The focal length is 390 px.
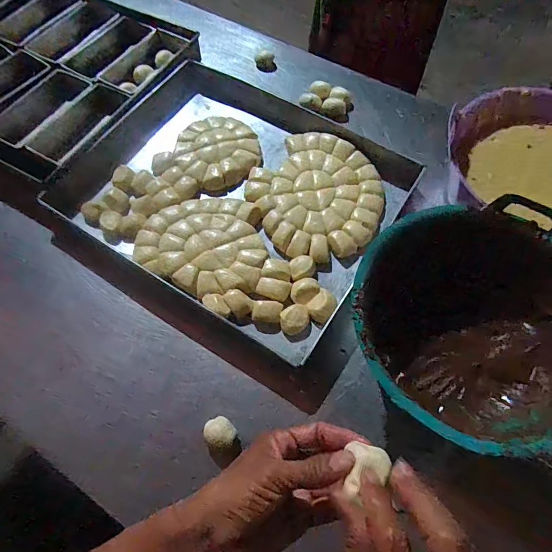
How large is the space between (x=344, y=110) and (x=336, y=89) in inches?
2.12

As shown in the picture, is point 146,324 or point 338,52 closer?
point 146,324

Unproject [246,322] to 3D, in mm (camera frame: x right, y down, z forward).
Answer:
(-44, 69, 583)

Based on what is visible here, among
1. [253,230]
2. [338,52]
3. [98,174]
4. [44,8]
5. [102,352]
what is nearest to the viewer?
[102,352]

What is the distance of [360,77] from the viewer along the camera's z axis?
0.85 meters

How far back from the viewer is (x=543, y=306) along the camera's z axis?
0.52 meters

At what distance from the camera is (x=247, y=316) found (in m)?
0.58

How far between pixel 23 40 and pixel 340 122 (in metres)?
0.70

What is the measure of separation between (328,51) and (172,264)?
954 mm

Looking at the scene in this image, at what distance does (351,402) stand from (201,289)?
10.67 inches

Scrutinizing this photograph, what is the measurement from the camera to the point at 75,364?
22.10 inches

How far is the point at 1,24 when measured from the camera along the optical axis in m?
0.84

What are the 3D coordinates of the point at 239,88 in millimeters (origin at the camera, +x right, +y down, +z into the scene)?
(-73, -377, 784)

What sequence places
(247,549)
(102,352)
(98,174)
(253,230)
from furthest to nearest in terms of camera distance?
1. (98,174)
2. (253,230)
3. (102,352)
4. (247,549)

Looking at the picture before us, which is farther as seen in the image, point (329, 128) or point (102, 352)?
point (329, 128)

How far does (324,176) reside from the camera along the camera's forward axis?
683 mm

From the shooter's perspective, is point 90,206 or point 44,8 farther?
point 44,8

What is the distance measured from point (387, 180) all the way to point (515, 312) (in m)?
0.29

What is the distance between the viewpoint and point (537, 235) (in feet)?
1.67

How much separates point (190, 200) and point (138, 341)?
0.25 m

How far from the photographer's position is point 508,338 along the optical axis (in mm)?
540

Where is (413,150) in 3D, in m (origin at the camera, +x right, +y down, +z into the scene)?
(0.262, -0.240, 0.744)

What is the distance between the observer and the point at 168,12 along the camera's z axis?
37.02 inches
